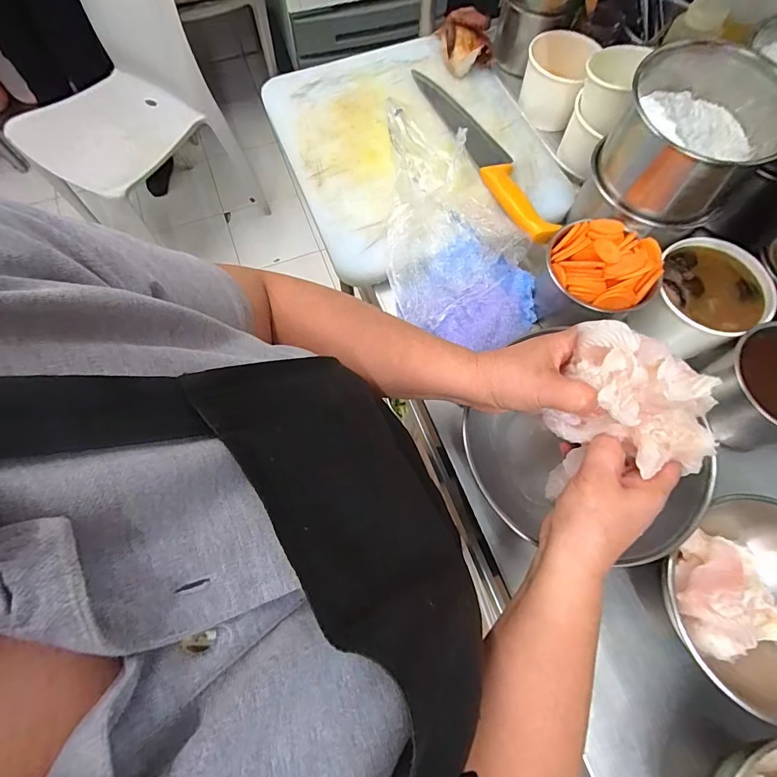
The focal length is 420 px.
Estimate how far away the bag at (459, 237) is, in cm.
52.8
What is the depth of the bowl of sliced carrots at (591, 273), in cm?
46.4
